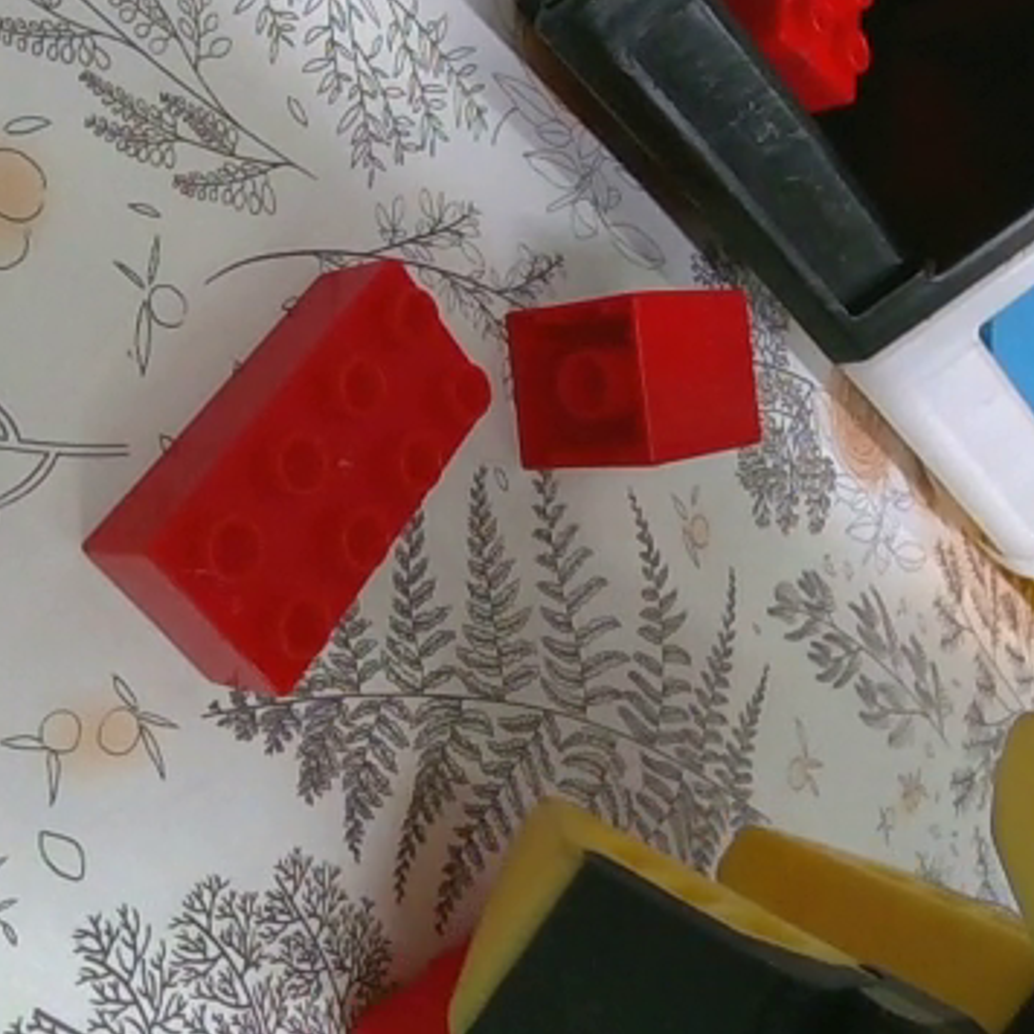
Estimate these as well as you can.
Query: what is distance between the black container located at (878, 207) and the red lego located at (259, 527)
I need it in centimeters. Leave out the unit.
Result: 15.9
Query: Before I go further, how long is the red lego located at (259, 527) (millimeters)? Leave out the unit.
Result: 64
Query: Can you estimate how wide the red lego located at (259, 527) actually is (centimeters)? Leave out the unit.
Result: 3.4
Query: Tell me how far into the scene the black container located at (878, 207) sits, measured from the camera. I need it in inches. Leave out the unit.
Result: 9.6
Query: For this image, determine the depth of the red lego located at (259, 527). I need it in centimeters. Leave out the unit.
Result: 15.7
